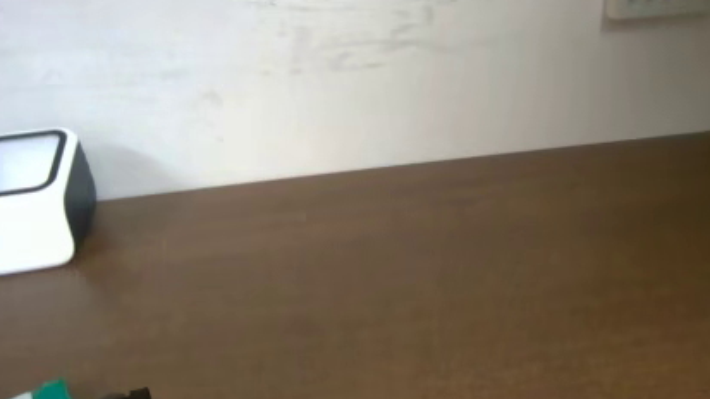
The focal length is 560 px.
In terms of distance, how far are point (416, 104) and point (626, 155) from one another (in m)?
0.243

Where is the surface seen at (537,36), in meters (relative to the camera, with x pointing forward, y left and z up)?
(0.581, -0.193, 0.172)

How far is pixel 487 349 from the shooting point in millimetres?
350

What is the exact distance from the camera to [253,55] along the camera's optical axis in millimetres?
574

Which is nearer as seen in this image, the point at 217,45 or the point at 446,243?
the point at 446,243

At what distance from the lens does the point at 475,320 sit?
37.6 cm

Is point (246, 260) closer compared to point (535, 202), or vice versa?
point (246, 260)

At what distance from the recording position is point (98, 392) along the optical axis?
0.359 m

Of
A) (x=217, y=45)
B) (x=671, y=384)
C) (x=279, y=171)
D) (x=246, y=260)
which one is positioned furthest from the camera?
(x=279, y=171)

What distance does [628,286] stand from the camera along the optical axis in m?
0.393

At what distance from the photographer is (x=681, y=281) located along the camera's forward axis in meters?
0.390

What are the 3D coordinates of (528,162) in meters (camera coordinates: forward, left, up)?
(0.612, -0.195, 0.041)

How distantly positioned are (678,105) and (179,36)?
553 mm

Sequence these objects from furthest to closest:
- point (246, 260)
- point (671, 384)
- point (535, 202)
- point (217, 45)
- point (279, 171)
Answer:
1. point (279, 171)
2. point (217, 45)
3. point (535, 202)
4. point (246, 260)
5. point (671, 384)

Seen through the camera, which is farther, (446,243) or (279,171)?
(279,171)

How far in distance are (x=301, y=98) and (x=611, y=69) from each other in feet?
1.122

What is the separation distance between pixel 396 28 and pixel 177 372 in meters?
0.382

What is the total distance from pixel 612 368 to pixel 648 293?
90 millimetres

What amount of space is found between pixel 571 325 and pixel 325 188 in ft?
1.028

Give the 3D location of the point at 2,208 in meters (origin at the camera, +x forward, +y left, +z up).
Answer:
(0.486, 0.287, -0.009)

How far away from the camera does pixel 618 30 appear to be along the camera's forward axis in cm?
58.4

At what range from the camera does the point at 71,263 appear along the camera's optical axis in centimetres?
51.2

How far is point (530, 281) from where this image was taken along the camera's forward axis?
1.348 ft
